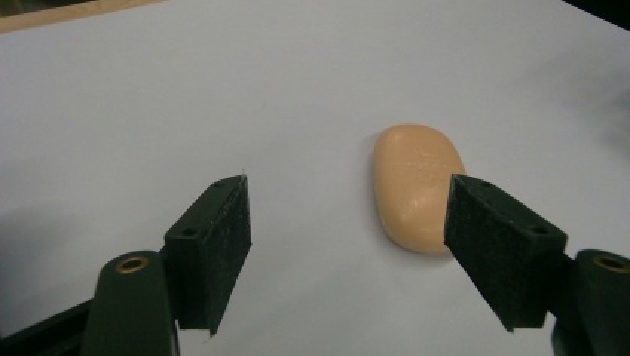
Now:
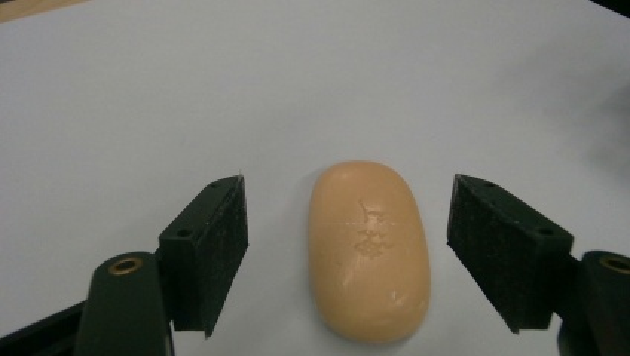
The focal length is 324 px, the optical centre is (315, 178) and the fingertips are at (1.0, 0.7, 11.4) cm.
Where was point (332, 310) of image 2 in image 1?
[395, 224]
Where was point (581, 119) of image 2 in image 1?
[596, 110]
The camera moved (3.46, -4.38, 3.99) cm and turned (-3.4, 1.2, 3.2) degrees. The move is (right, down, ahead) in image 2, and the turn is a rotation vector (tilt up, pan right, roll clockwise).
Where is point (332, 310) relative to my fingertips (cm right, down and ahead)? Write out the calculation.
Match in image 1: (395, 224)
Lens distortion: small
Without the rotation = (395, 224) rotated by (3.4, -1.2, -3.2) degrees = (389, 200)
Disparity in y = 200 - 310 = -110 px
Pixels from centre = 200 - 178 = 22 px
Depth = (focal length × move down - pixels from centre × move ahead) / disparity = (324 × (-4.38) - 22 × 3.99) / (-110) = (-1419.12 - 87.78) / (-110) = -1506.9 / (-110) = 13.7 cm
Right of the camera = (x - centre x) × depth / focal length = (332 - 315) × 13.7 / 324 = 0.7 cm
Down from the camera = (y - centre y) × depth / focal length = (310 - 178) × 13.7 / 324 = 5.6 cm
Offset = (right, down, depth) - fingertips = (0.7, 5.6, 13.7) - (1.0, 0.7, 11.4) = (-0.3, 4.9, 2.3) cm
Between the fingers? no
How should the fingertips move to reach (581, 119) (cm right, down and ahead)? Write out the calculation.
Match in image 1: (596, 110)
Lens distortion: small
Without the rotation = (596, 110) rotated by (3.4, -1.2, -3.2) degrees = (584, 76)
Disparity in y = 76 - 119 = -43 px
Pixels from centre = 76 - 178 = -102 px
Depth = (focal length × move down - pixels from centre × move ahead) / disparity = (324 × (-4.38) - (-102) × 3.99) / (-43) = (-1419.12 - (-406.98)) / (-43) = -1012.14 / (-43) = 23.5 cm
Right of the camera ≈ 19.6 cm
Down from the camera ≈ -4.3 cm
Offset = (right, down, depth) - fingertips = (19.6, -4.3, 23.5) - (1.0, 0.7, 11.4) = (18.6, -5.0, 12.1) cm
Between the fingers? no
